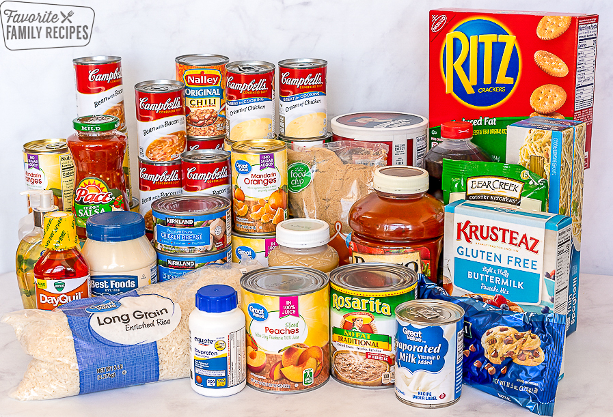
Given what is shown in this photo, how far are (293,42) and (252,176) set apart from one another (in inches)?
20.6

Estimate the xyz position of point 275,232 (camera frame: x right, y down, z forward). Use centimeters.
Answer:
(-6, 5, 141)

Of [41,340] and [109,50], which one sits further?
[109,50]

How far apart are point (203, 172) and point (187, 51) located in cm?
47

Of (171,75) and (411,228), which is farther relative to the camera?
(171,75)

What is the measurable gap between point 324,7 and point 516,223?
81cm

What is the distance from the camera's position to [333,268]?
1302mm

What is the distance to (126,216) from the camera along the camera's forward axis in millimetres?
1344

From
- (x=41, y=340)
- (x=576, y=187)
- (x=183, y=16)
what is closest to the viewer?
(x=41, y=340)

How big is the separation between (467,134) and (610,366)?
505mm

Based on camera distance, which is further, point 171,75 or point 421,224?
point 171,75

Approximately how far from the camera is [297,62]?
1.57m

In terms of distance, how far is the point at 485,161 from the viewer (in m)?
1.41

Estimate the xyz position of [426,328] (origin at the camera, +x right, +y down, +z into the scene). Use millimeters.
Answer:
(179, 179, 1055)

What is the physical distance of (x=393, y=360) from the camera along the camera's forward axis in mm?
1141

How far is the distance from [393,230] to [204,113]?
1.72 ft

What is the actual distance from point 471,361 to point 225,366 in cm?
40

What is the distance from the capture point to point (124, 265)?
4.26 ft

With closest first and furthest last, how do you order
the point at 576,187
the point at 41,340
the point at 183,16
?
the point at 41,340
the point at 576,187
the point at 183,16

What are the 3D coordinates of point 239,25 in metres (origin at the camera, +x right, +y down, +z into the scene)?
(-0.16, -0.45, 1.74)

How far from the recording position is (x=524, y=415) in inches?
43.0

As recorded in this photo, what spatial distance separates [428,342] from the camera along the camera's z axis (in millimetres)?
1062

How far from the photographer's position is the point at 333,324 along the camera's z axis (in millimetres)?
1154
